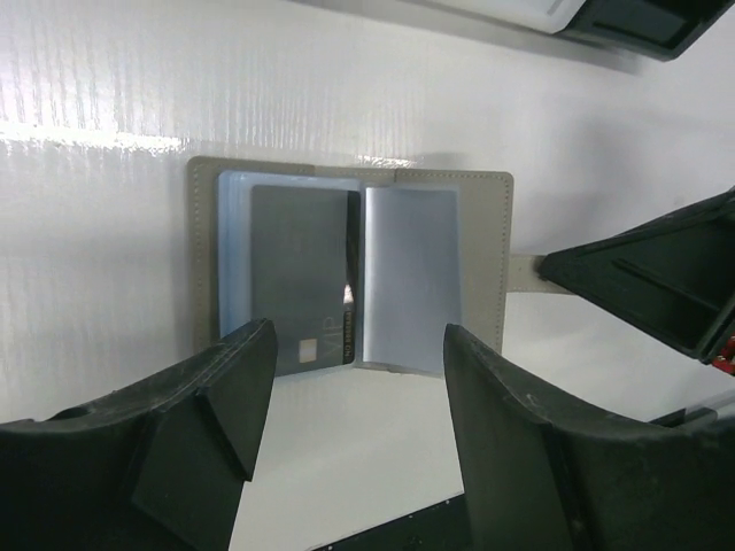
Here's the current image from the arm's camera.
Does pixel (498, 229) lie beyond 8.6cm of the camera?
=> yes
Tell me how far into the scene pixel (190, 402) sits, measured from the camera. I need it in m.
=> 0.083m
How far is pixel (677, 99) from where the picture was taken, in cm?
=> 35.8cm
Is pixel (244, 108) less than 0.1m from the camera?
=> no
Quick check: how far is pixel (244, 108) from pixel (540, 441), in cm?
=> 18.3cm
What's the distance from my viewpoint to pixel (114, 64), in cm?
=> 17.1cm
